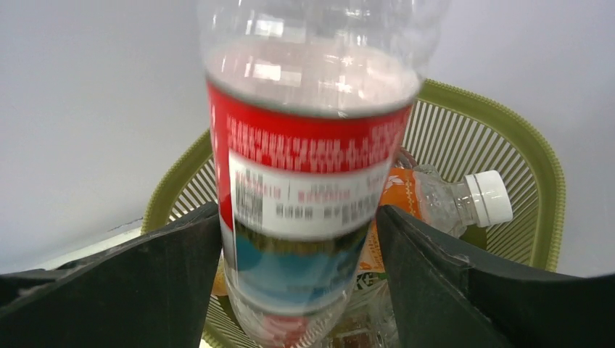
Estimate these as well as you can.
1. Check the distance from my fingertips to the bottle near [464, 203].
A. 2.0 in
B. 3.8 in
B
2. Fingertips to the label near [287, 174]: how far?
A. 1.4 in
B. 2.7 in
B
